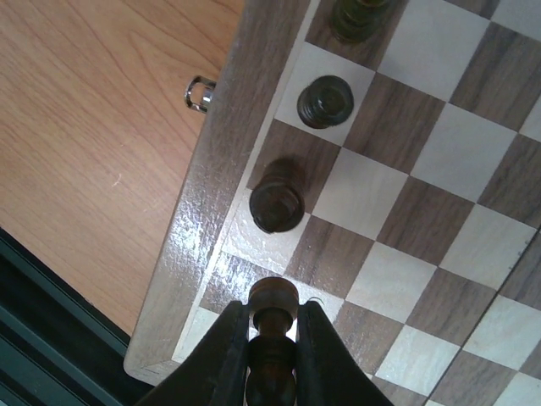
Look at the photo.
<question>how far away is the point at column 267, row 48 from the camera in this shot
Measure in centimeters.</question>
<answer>It's about 12.6 centimeters away.</answer>
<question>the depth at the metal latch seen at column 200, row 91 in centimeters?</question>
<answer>14.8 centimeters.</answer>
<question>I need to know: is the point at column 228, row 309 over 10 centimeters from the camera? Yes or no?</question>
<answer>No.</answer>
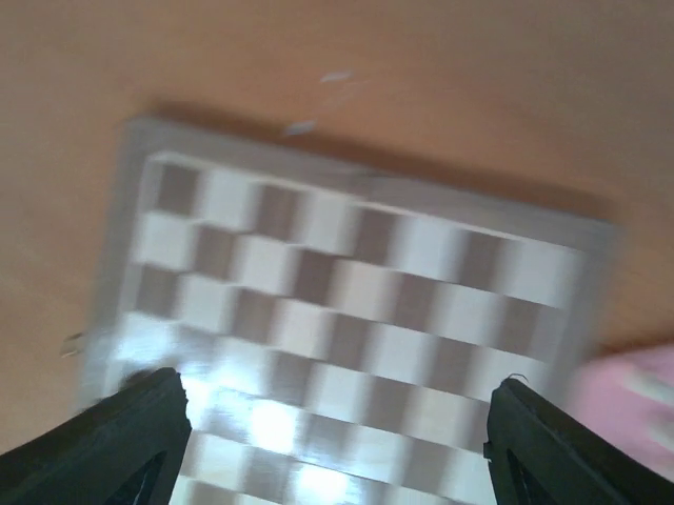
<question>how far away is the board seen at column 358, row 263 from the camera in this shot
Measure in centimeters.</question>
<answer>It's about 23.0 centimeters away.</answer>
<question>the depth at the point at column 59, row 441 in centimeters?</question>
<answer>6.2 centimeters.</answer>
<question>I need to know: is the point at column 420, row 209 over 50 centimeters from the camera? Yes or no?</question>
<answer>No.</answer>
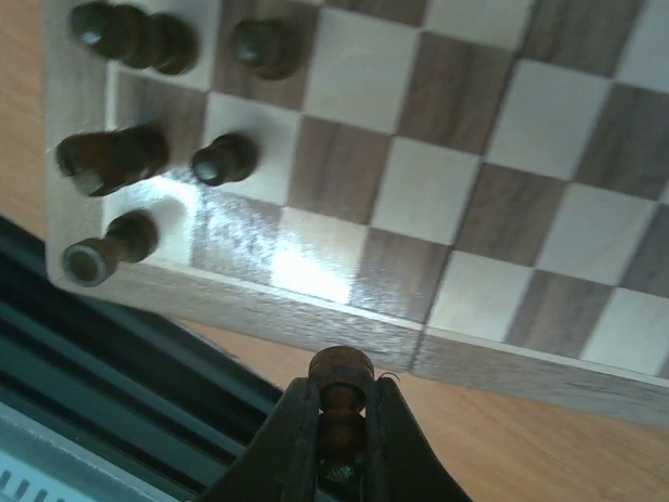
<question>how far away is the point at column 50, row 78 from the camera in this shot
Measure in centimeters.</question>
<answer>It's about 13.5 centimeters away.</answer>
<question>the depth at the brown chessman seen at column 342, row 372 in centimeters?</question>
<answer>9.4 centimeters.</answer>
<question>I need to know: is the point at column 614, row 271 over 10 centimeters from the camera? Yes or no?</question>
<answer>Yes.</answer>
